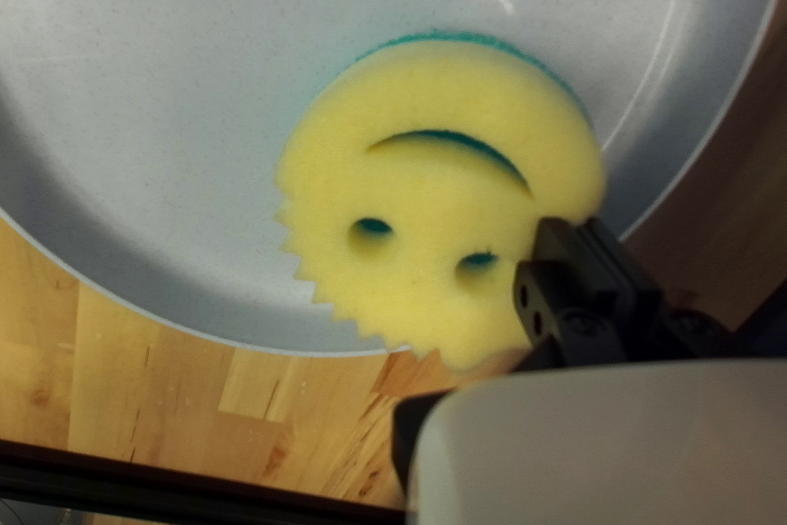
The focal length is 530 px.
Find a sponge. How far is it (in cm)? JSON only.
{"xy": [439, 199], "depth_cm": 15.4}
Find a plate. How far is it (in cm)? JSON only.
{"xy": [131, 179], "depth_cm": 19.5}
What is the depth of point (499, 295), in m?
0.167
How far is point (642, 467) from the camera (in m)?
0.065
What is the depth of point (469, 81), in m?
0.136
